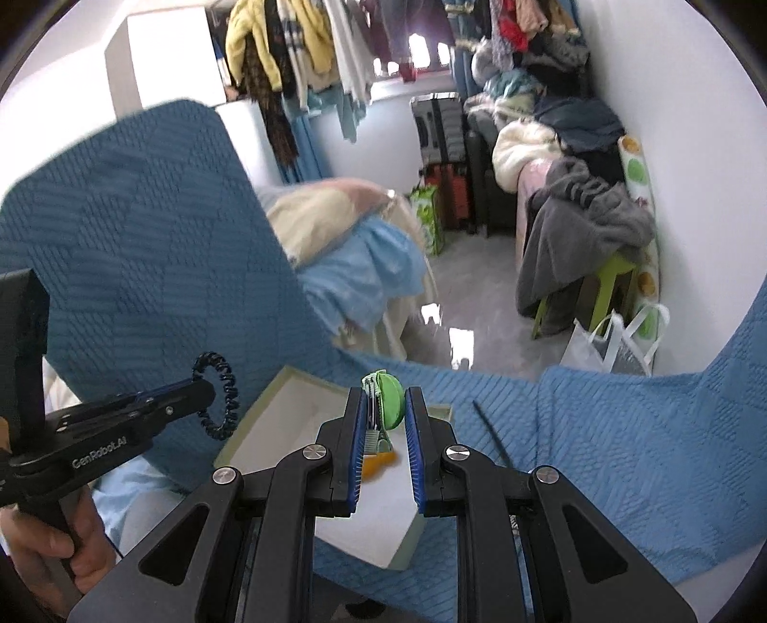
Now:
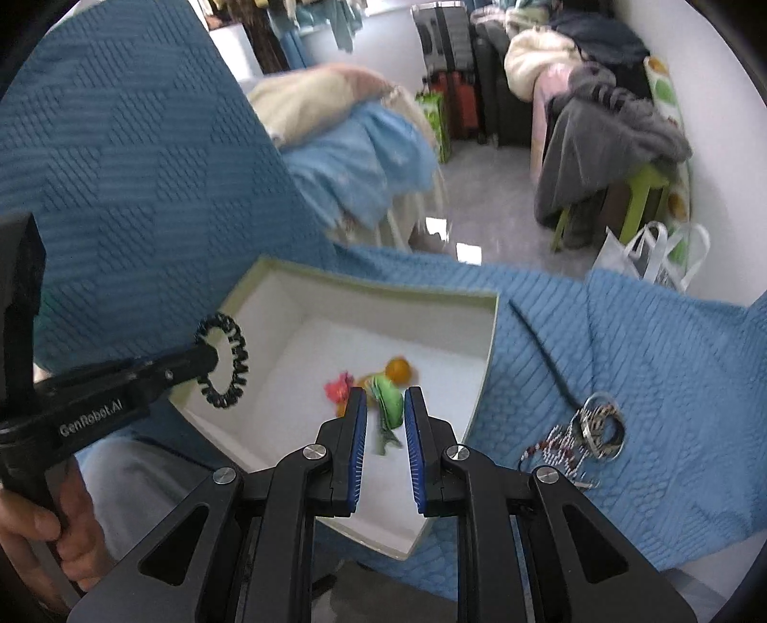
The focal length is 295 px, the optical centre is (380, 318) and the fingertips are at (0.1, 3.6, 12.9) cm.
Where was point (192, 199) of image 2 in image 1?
[233, 315]
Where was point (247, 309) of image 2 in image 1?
[268, 411]
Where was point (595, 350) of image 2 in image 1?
[539, 435]
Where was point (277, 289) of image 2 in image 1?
[294, 391]
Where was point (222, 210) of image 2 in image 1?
[255, 324]
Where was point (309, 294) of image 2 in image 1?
[321, 397]
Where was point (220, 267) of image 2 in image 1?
[252, 371]
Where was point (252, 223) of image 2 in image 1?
[277, 335]
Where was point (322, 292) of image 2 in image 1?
[328, 396]
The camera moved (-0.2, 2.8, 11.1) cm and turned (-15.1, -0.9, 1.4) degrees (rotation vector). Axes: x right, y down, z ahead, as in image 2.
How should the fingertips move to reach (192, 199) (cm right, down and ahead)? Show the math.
In image 1: (233, 315)
Lens distortion: too large to triangulate
Depth by eye ≈ 22.7 cm
Right of the camera ≈ -18.4 cm
Down from the camera ≈ -11.7 cm
From the fingertips = (right, down, depth) − fingertips = (-18.4, -11.7, 22.7) − (0.1, 3.6, 12.9) = (-18.5, -15.3, 9.8) cm
Would closing now pinch that exact spot? no
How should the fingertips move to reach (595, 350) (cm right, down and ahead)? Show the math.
In image 1: (539, 435)
Lens distortion: too large to triangulate
Depth by eye ≈ 24.2 cm
Right of the camera ≈ 22.1 cm
Down from the camera ≈ 3.2 cm
From the fingertips = (right, down, depth) − fingertips = (22.1, 3.2, 24.2) − (0.1, 3.6, 12.9) = (22.0, -0.4, 11.3) cm
Would closing now pinch that exact spot? no
